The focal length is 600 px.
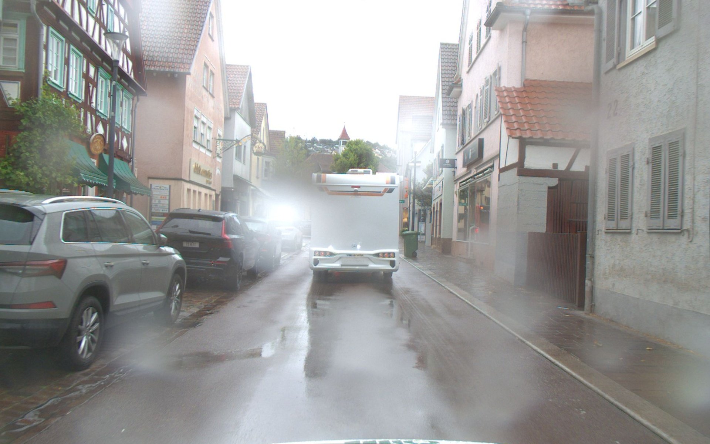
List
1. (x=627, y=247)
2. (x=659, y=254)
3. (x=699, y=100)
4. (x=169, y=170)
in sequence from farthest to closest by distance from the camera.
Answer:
(x=169, y=170) > (x=627, y=247) > (x=659, y=254) > (x=699, y=100)

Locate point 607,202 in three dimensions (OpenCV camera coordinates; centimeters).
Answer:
(403, -25, 977)

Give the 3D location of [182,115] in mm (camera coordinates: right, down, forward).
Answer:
(-7996, -4371, 26743)

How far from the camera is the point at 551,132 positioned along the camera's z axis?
15078mm

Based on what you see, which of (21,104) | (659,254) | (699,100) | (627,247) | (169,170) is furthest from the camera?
(169,170)

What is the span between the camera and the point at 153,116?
2656cm

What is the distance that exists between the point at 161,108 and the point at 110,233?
22.6 metres

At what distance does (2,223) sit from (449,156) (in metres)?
27.4

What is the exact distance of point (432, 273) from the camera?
17.2 m

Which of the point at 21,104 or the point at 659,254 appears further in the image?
the point at 21,104

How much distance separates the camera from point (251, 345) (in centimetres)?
724

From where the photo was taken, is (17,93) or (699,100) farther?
(17,93)

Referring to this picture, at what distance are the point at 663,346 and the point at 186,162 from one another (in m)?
23.4

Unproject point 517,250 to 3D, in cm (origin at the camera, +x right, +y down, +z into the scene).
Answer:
(400, 77, 1519)

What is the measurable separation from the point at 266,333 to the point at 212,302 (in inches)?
149

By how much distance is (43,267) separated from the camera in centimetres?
508

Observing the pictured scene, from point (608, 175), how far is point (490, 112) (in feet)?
34.8

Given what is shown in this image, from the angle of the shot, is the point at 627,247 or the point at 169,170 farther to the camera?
the point at 169,170

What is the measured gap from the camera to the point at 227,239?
12.4 meters

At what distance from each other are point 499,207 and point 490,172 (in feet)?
7.61

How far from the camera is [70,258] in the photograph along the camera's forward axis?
5.41 meters

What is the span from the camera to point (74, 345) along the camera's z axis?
17.6ft

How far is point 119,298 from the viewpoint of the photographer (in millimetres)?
6339
